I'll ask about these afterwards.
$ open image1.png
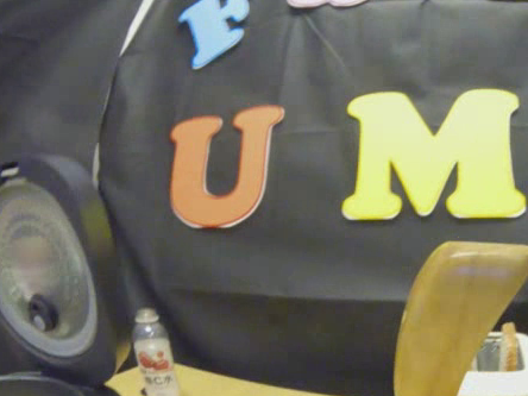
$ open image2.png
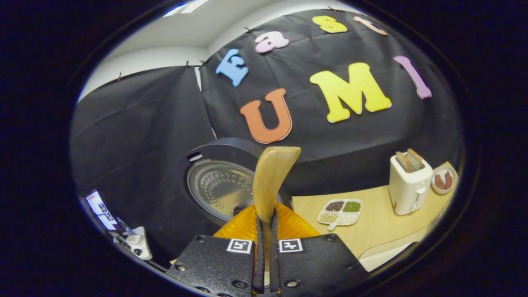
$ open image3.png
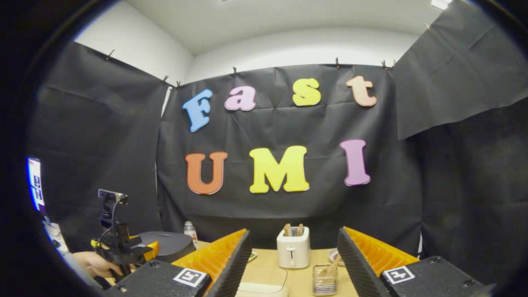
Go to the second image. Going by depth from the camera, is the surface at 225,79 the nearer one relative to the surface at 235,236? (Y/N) N.
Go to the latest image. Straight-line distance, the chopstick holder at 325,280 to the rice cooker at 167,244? Approx. 0.483 m.
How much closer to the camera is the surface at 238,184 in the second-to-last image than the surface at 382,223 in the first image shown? 0.507 m.
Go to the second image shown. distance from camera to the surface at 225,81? Approx. 0.769 m.
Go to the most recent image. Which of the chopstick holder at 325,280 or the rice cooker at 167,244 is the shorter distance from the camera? The chopstick holder.
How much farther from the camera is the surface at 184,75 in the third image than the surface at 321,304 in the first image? 1.289 m.
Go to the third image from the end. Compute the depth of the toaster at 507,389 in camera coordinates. Approx. 0.258 m.
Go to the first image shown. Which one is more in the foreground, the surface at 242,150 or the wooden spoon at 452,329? The wooden spoon at 452,329.
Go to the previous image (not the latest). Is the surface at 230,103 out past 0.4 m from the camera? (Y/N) Y.
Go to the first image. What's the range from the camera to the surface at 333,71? Approx. 0.799 m.
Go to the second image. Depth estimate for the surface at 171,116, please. Approx. 0.695 m.
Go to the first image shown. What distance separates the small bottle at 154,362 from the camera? Approx. 0.545 m.
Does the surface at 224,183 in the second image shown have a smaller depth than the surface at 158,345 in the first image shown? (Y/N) Y.
